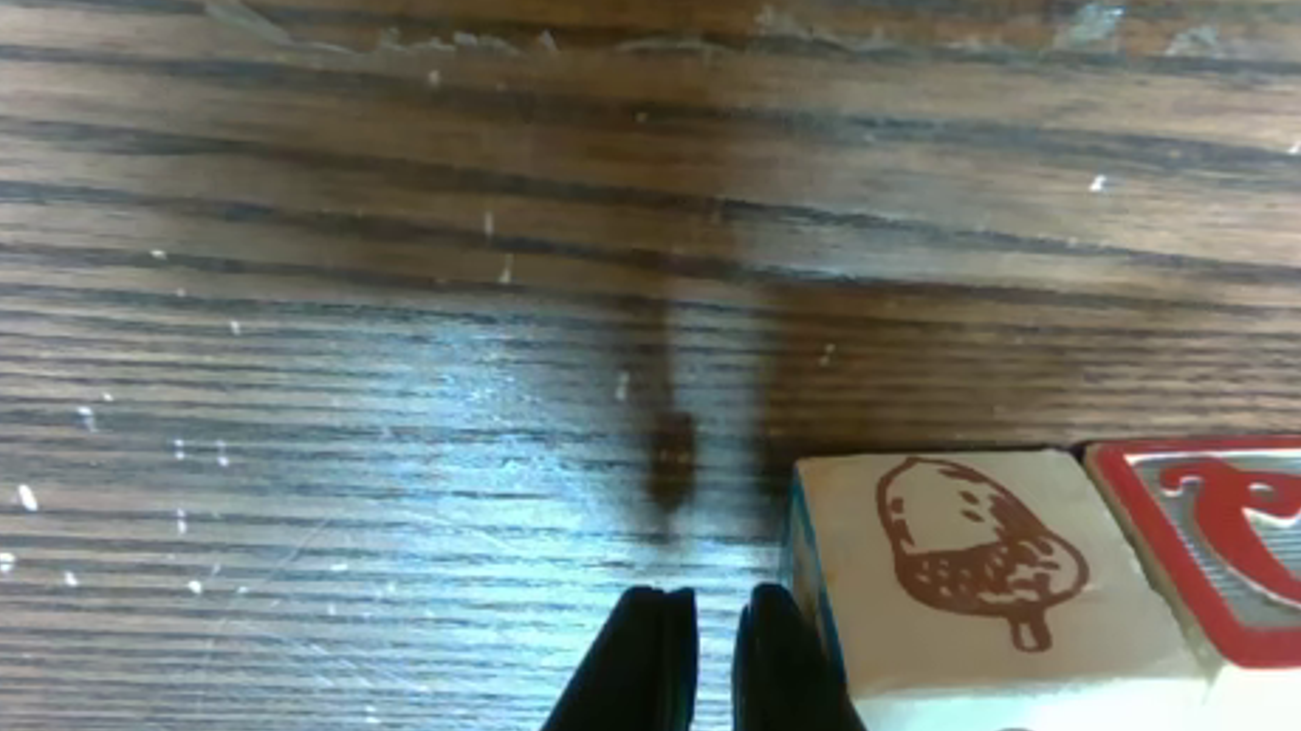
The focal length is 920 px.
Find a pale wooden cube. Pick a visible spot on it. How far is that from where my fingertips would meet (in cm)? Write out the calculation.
Where the fingertips would meet: at (674, 638), depth ~ 9.5 cm
Pale wooden cube: at (991, 616), depth ~ 8.0 cm
Ahead = object depth - fingertip depth = 8.0 - 9.5 = -1.5 cm
Right of the fingertips ~ 2.8 cm
Down from the fingertips ~ -0.7 cm
Distance = sqrt(ahead**2 + right**2 + down**2) = sqrt((-1.5)**2 + 2.8**2 + (-0.7)**2) = 3.3 cm
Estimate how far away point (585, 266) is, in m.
0.09
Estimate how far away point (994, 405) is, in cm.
9.5
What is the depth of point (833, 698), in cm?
7.0
